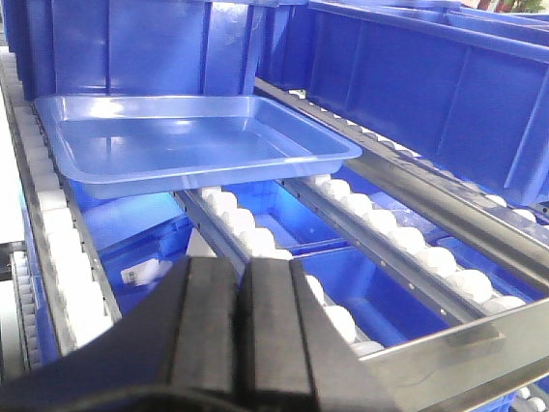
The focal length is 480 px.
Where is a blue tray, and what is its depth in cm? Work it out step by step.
Pixel: (125, 146)
Endpoints: (51, 147), (358, 147)
Size in pixels = 358 - 51 = 307 px
True size: about 35.2 cm
Distance from the camera = focal length * true size / size in pixels = 480 * 35.2 / 307 = 55.0 cm
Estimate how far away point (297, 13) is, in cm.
87.8
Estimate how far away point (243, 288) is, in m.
0.104
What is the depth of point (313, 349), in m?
0.083
